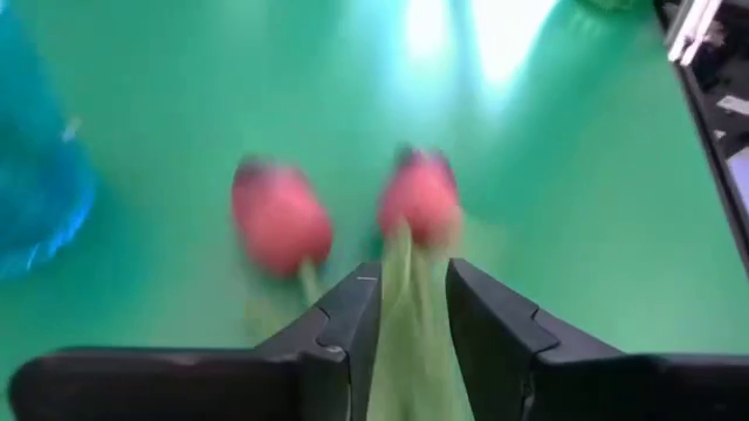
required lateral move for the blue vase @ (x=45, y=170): Left.
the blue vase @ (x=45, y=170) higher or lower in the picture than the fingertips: Higher.
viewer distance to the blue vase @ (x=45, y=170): 12 centimetres.
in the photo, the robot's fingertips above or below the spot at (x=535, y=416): Above.
